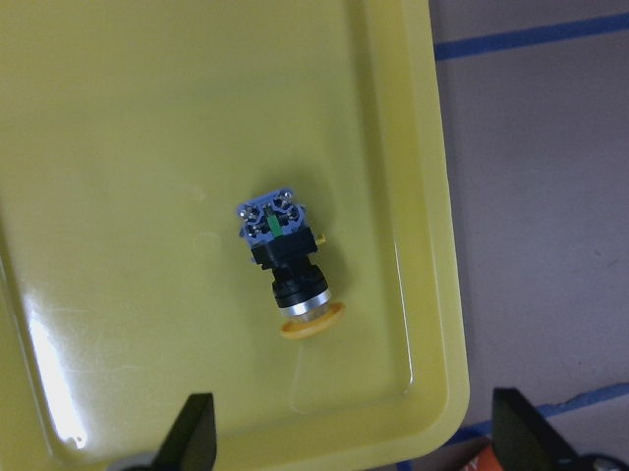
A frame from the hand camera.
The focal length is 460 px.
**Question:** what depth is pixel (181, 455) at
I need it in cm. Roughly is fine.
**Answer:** 11 cm.

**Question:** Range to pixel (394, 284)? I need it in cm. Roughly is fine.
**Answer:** 27 cm.

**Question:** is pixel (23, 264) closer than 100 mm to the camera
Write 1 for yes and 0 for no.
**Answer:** 0

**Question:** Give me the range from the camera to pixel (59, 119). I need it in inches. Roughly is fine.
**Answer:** 9 in.

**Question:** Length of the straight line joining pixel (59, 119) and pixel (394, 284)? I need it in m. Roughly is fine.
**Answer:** 0.20 m.

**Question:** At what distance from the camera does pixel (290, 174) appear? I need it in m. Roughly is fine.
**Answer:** 0.26 m.

